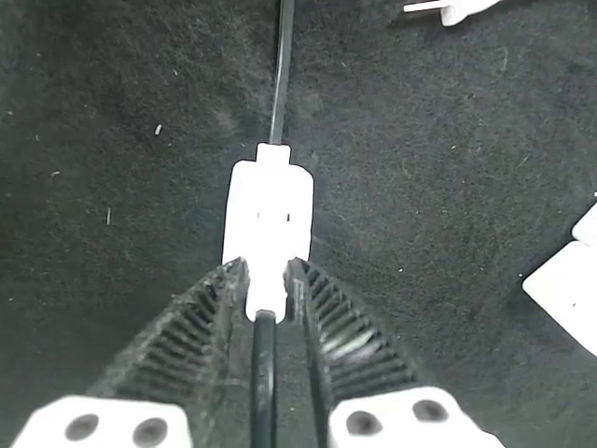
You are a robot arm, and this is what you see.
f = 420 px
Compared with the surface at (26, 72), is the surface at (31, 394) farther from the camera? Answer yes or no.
yes
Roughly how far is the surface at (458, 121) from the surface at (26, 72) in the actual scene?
0.143 m
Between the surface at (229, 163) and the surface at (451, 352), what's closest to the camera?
the surface at (229, 163)
